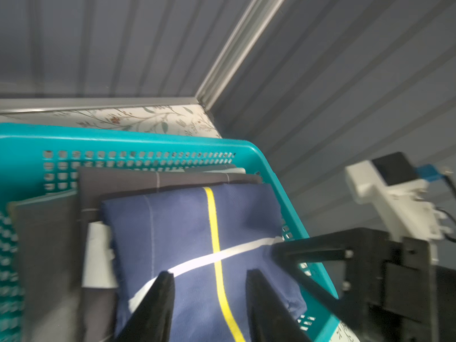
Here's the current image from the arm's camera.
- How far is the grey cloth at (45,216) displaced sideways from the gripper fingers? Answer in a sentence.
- To be in line with the grey cloth at (45,216), the fingertips should slide 12.3 cm to the left.
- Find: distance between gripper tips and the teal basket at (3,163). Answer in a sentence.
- The teal basket at (3,163) lies roughly 17.7 cm from the fingertips.
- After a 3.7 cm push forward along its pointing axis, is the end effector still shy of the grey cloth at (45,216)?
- yes
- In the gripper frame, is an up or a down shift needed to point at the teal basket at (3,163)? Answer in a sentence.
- For pointing at the teal basket at (3,163), the required vertical shift in the gripper's own frame is up.
